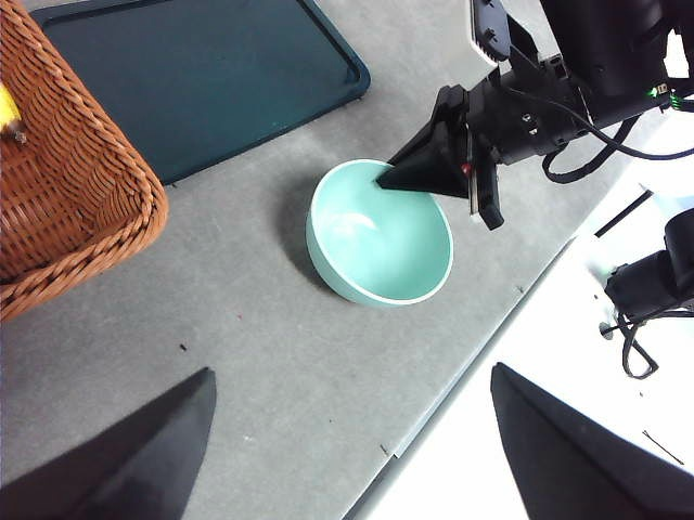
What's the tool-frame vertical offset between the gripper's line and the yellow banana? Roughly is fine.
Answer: up 4 cm
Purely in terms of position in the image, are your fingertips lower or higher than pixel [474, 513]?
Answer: higher
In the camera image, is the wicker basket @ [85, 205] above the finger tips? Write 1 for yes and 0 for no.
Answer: 1
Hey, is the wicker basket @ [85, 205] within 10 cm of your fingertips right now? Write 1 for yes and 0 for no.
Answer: 0
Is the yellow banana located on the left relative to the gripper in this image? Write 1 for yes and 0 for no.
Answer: 1
